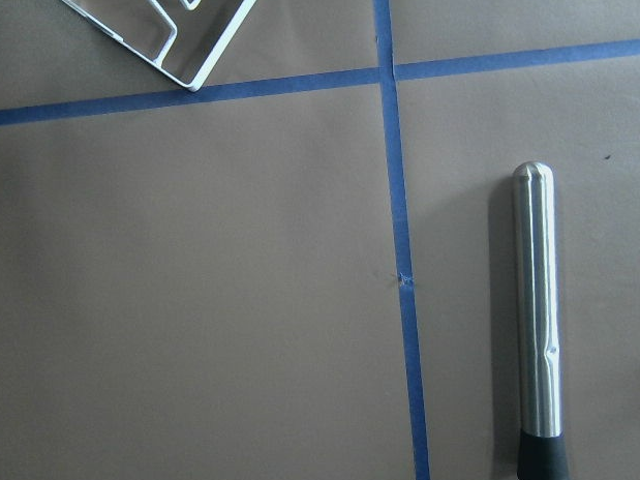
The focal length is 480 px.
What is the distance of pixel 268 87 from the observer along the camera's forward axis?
12.11 inches

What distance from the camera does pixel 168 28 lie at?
30.3 cm

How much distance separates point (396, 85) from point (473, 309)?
15.5 cm

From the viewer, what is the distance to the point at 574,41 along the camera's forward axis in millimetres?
304

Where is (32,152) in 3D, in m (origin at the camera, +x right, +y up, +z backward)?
(-0.187, 0.057, -0.312)

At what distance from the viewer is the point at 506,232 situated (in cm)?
31.6

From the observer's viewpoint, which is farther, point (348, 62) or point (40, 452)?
point (40, 452)

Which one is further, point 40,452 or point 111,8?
point 40,452

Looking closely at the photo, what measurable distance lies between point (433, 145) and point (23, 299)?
291 mm

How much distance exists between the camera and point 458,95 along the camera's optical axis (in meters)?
0.31

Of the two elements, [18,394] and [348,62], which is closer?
[348,62]

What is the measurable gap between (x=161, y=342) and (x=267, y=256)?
93 millimetres

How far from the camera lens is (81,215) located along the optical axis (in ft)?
1.03

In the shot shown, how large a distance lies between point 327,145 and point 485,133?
0.334 feet

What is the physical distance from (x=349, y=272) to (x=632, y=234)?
0.19m

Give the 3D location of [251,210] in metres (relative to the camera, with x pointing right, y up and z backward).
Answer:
(-0.045, 0.019, -0.315)

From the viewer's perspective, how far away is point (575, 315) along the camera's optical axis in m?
0.32

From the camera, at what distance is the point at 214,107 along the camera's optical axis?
30.9 centimetres

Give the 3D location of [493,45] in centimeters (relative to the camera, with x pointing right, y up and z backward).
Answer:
(11.0, 12.3, -30.4)

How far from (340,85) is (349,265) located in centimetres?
11.6

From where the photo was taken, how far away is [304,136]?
12.22 inches
